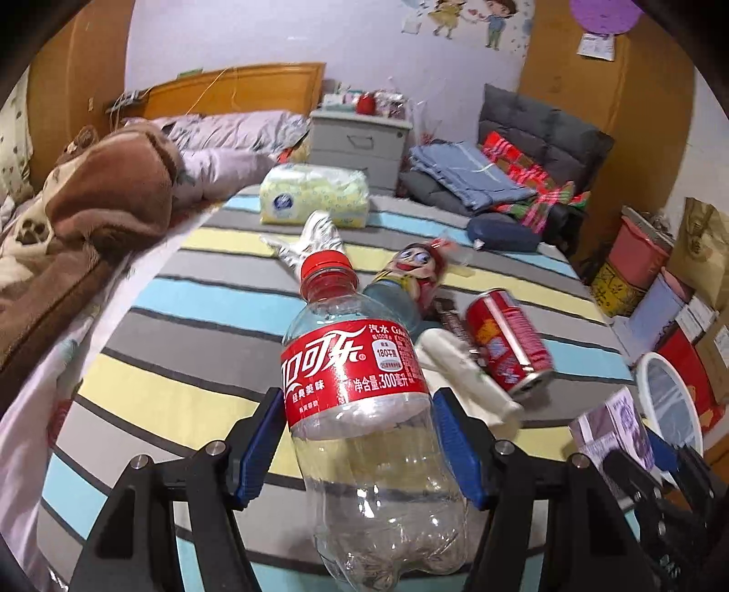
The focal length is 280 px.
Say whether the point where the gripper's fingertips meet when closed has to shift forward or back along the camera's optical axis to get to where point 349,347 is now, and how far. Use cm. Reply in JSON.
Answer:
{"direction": "back", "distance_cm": 3.2}

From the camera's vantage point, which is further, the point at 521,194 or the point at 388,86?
the point at 388,86

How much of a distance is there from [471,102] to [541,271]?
1287 mm

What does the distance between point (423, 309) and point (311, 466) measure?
145 millimetres

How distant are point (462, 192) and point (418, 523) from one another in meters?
0.693

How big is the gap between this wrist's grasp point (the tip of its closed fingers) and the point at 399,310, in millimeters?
76

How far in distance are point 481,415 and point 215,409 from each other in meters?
0.162

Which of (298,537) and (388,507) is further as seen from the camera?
(298,537)

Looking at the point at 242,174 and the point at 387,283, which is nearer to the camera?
the point at 387,283

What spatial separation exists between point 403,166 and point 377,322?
3.717 feet

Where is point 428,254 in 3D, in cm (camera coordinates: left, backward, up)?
(-5.7, -23.1, 5.5)

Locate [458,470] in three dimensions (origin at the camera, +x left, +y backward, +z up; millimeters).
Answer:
(-31, -76, -49)

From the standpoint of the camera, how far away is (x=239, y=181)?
60.1cm

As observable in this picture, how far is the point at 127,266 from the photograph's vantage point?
1.262 ft

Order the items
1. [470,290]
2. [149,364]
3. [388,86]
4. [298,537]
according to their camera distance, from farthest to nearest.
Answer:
1. [388,86]
2. [470,290]
3. [149,364]
4. [298,537]

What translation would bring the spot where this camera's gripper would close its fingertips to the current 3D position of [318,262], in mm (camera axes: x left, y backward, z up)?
(22, -9, 63)

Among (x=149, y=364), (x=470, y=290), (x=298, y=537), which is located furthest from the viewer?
(x=470, y=290)

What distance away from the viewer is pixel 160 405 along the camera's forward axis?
0.148m

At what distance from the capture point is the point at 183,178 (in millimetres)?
471

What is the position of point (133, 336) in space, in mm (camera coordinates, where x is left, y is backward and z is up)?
(194, -179, -15)

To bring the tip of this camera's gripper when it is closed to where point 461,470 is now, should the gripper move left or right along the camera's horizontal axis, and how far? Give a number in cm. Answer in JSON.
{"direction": "right", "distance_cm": 3.2}

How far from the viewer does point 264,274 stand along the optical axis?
0.253 m

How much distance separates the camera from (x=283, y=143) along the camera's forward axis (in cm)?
90.4

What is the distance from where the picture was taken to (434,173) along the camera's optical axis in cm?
66.8

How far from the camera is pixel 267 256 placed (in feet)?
0.899

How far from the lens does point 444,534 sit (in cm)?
6.9

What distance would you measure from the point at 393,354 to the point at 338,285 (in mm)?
50
